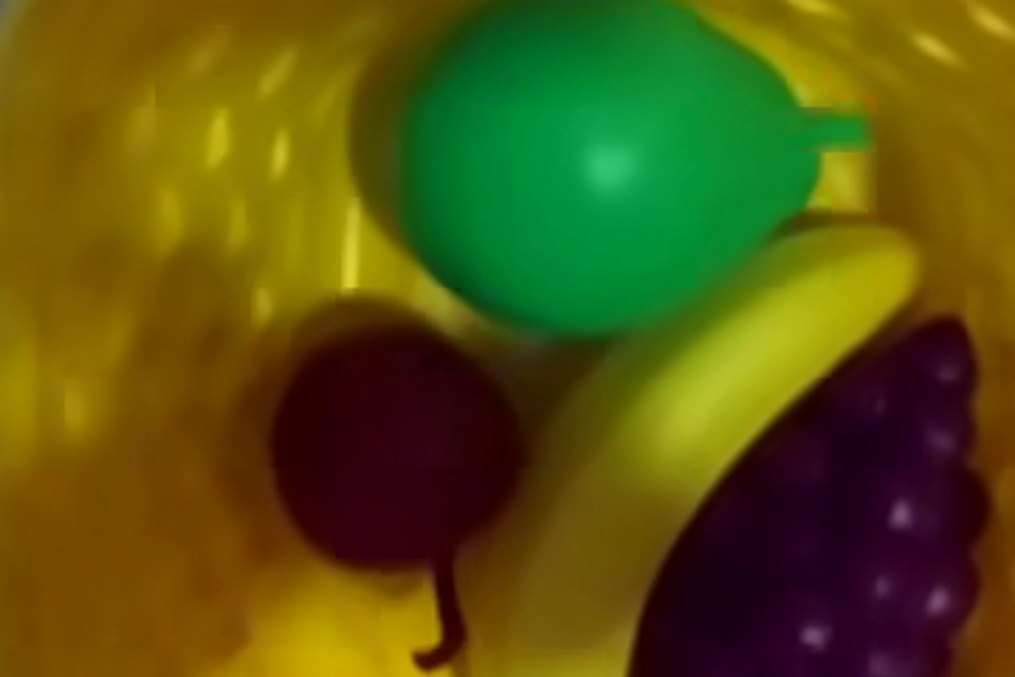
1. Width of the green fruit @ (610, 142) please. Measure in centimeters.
Maybe 6.6 centimeters.
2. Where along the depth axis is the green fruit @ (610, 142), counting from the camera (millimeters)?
About 171 millimeters from the camera.
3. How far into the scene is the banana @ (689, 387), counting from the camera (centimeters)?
I'd estimate 20.0 centimeters.
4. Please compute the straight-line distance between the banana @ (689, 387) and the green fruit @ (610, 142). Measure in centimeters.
They're about 5.0 centimeters apart.
